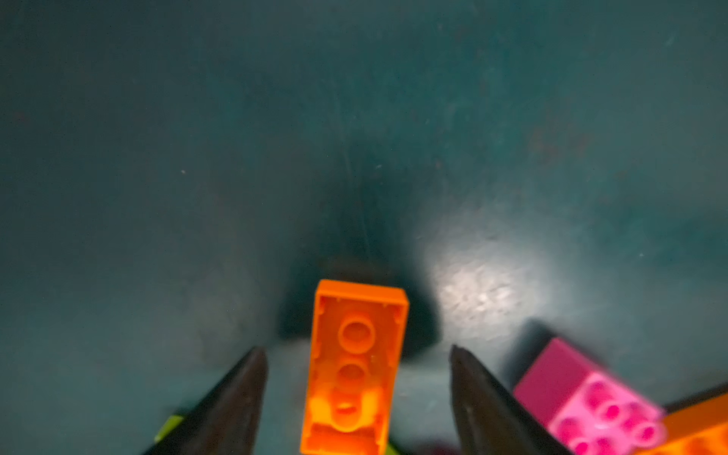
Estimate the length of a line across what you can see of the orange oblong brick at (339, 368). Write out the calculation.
Physical span ≈ 3.0 cm
Opposite edges: (309, 366), (395, 374)
Span in the image = sqrt((395 - 309)^2 + (374 - 366)^2) = 86 px
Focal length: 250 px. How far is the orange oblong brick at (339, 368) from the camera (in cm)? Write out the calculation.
Distance from the camera = focal length * physical span / span in the image = 250 * 3.0 / 86 = 8.7 cm
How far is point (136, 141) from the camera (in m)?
0.088
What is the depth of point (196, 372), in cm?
10.4
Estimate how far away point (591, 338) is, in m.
0.101
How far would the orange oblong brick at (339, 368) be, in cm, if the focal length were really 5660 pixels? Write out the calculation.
Distance from the camera = focal length * physical span / span in the image = 5660 * 3.0 / 86 = 197.4 cm
